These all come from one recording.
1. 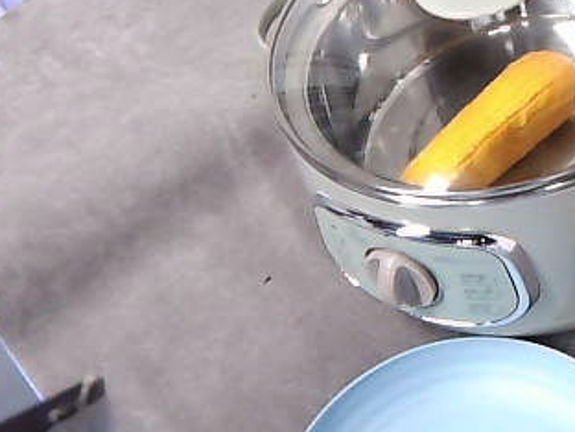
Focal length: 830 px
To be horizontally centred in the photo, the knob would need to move left.
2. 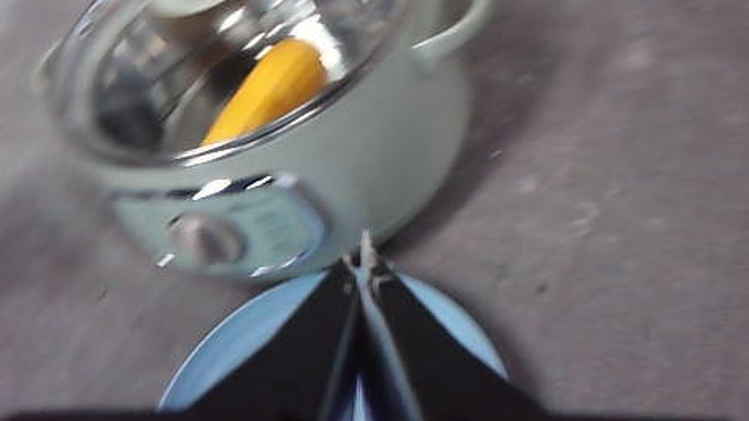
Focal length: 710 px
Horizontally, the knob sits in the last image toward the left.
